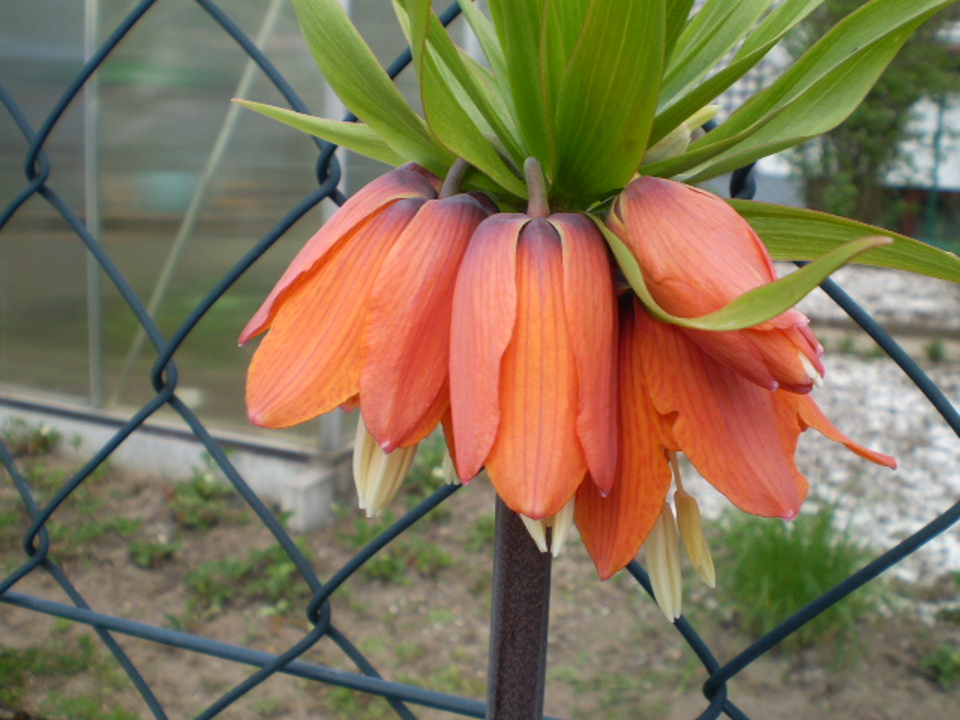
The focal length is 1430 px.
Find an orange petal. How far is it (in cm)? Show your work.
Position in the image: (537, 387)
Endpoints: (534, 519), (540, 219)
Apparent span = √((540 - 534)² + (519 - 219)²) = 300 px
Physical span ≈ 6.0 cm
Distance = focal length · physical span / apparent span = 1430 · 6.0 / 300 = 28.6 cm
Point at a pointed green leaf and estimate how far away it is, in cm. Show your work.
Position in the image: (753, 299)
Endpoints: (636, 293), (888, 242)
Apparent span = √((888 - 636)² + (293 - 242)²) = 257 px
Physical span ≈ 4.6 cm
Distance = focal length · physical span / apparent span = 1430 · 4.6 / 257 = 25.6 cm
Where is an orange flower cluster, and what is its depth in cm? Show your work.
Position in the image: (546, 354)
Endpoints: (267, 300), (893, 462)
Apparent span = √((893 - 267)² + (462 - 300)²) = 647 px
Physical span ≈ 13.3 cm
Distance = focal length · physical span / apparent span = 1430 · 13.3 / 647 = 29.4 cm
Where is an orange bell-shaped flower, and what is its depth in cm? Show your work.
Position in the image: (696, 429)
Endpoints: (579, 489), (813, 402)
Apparent span = √((813 - 579)² + (489 - 402)²) = 250 px
Physical span ≈ 5.2 cm
Distance = focal length · physical span / apparent span = 1430 · 5.2 / 250 = 29.7 cm
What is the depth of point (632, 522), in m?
0.303
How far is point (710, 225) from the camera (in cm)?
28.8
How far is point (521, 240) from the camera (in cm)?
29.4
